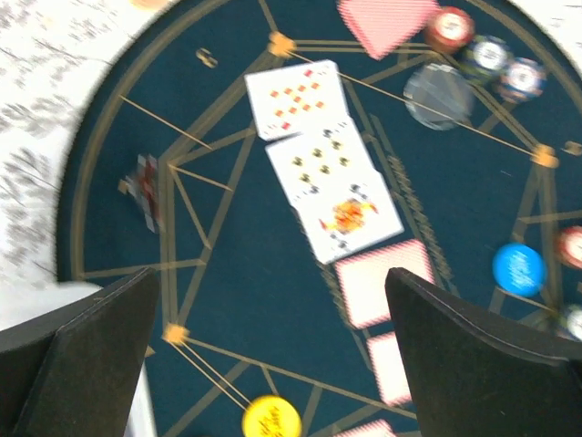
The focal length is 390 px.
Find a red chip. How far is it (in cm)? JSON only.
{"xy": [580, 244], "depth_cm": 39.3}
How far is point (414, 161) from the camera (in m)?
0.391
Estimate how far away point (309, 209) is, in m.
0.377
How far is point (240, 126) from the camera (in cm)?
37.4
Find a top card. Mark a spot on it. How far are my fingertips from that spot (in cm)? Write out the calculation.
Where the fingertips would meet: at (274, 271), depth ~ 14.9 cm
Top card: at (296, 92), depth ~ 38.1 cm
Forward = object depth - fingertip depth = 38.1 - 14.9 = 23.2 cm
Right of the fingertips ~ 1.8 cm
Down from the fingertips ~ -14.5 cm
Straight-line distance = sqrt(forward**2 + right**2 + down**2) = sqrt(23.2**2 + 1.8**2 + (-14.5)**2) = 27.4 cm
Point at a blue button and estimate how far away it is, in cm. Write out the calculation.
Pixel: (518, 263)
Edge pixels: (513, 294), (525, 245)
Span in the image = sqrt((525 - 513)**2 + (294 - 245)**2) = 50 px
Physical span ~ 5.1 cm
Distance = focal length * physical span / span in the image = 390 * 5.1 / 50 = 39.8 cm
